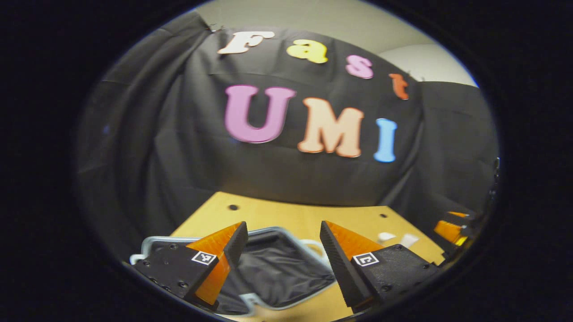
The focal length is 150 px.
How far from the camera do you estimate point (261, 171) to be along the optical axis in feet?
2.256

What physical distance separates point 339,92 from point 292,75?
254 millimetres

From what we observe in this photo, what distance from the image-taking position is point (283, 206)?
69.9 cm

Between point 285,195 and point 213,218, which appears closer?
point 213,218

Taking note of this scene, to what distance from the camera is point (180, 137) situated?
0.626 metres

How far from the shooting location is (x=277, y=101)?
23.69 inches

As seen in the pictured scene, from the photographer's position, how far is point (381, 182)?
0.724 m

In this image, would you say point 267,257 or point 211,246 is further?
point 267,257

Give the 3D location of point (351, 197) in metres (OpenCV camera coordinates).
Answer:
(0.374, 0.220, 0.740)

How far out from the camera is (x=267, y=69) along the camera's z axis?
572mm

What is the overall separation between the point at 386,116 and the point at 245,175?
887mm

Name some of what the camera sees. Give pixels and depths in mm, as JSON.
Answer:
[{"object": "open suitcase", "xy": [277, 268], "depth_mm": 292}, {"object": "table", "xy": [291, 214], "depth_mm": 629}]

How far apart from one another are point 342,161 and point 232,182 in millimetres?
582

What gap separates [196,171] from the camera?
692 mm

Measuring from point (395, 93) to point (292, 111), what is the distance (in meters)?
0.732

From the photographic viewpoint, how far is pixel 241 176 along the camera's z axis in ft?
2.292

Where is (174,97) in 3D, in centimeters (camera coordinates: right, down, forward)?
(-64.9, -43.9, 55.4)

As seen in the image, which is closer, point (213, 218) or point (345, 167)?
point (213, 218)
